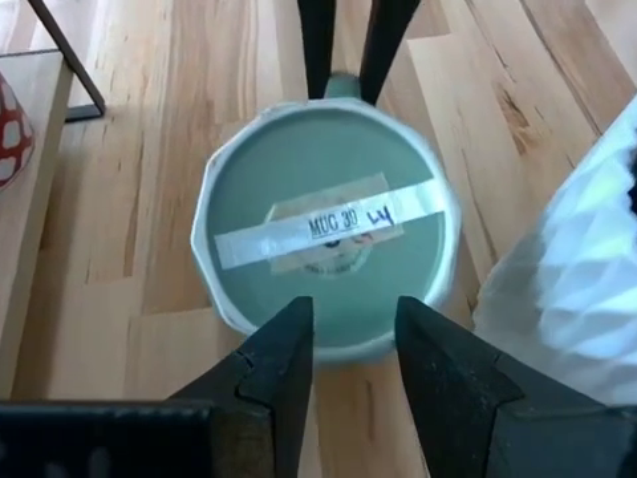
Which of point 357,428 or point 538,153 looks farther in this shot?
point 538,153

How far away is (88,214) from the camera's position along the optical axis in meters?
0.24

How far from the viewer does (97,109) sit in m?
0.28

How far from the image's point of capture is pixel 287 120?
12.1 centimetres

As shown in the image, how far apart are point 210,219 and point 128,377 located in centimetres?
12.6

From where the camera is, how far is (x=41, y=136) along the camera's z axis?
0.21m

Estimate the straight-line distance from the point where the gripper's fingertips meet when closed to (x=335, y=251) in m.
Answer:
0.02

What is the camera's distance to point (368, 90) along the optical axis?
0.16 m

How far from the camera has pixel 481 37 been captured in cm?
29.4

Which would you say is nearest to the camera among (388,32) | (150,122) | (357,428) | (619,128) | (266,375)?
(266,375)

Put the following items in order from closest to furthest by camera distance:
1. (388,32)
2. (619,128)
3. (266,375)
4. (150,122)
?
(266,375) < (619,128) < (388,32) < (150,122)

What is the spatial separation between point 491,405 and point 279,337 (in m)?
0.04

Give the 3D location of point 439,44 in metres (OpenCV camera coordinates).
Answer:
(0.083, -0.133, 0.294)

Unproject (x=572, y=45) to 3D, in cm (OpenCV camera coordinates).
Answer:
(17.2, -13.0, 28.7)

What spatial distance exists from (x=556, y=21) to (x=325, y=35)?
0.23m

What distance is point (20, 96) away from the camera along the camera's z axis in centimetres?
22.4

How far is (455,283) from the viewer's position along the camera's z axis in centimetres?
21.6

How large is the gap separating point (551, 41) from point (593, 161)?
0.755 feet

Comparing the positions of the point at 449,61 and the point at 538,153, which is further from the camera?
the point at 449,61

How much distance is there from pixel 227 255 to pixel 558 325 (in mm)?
93

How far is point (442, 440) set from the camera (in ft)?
0.25

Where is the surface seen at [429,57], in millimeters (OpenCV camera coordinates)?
(74, -122, 288)

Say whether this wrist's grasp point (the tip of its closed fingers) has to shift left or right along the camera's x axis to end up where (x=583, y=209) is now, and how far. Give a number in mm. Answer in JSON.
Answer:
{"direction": "right", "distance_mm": 55}

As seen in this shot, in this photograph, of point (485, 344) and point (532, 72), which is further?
point (532, 72)

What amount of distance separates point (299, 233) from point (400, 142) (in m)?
0.04

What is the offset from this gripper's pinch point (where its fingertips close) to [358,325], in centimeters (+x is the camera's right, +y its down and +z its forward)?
(0.0, 0.2, 0.1)

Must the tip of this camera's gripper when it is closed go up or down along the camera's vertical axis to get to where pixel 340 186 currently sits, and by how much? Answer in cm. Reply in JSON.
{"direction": "up", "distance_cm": 3.5}
